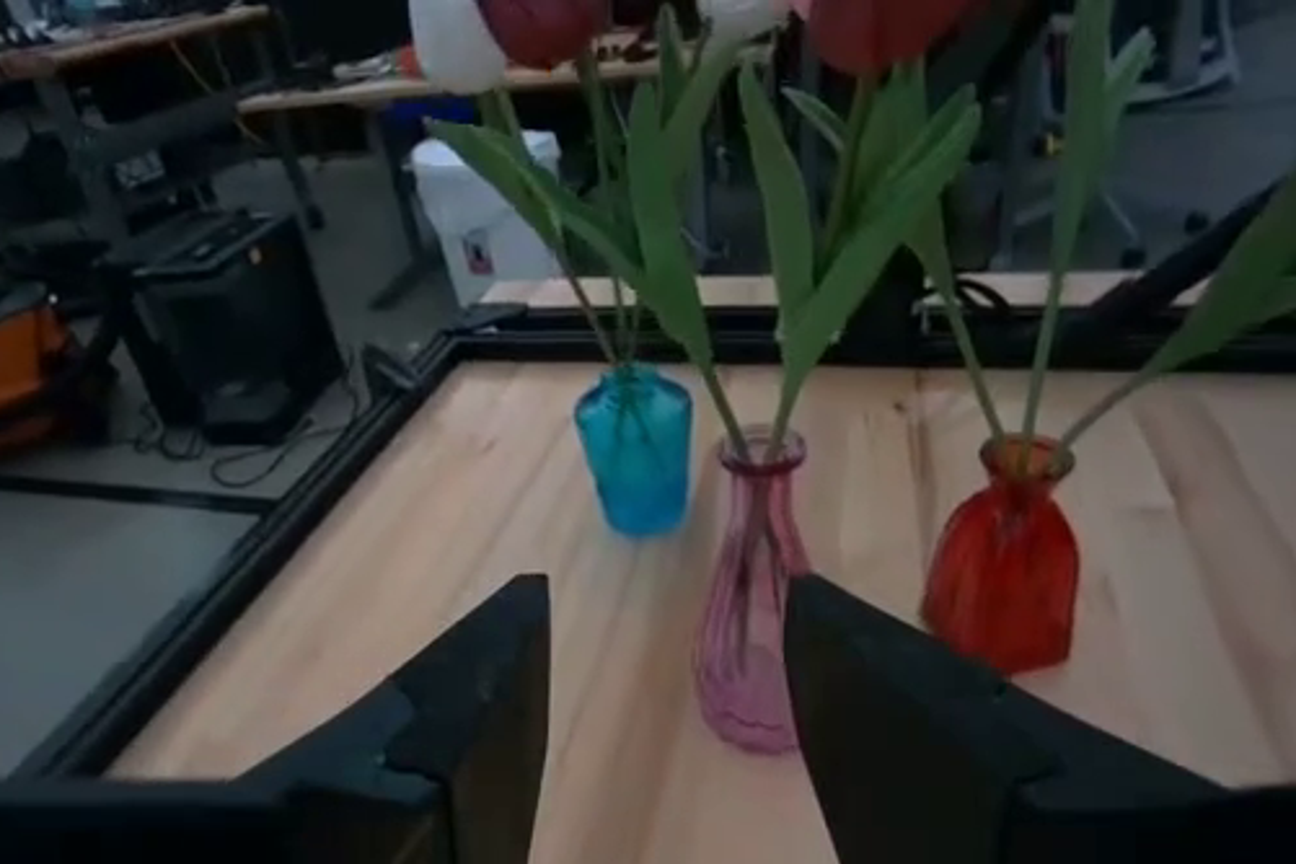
[request] If you number the objects in this photo along a horizontal line so that the blue vase near (635, 410) gets a larger number than the red vase near (997, 609), do you start counting from the left or right?
[reply] Right.
[request] Which side edge of the image does the red vase near (997, 609) fail to be nearer to than the blue vase near (635, 410), left or right?
[reply] Left.
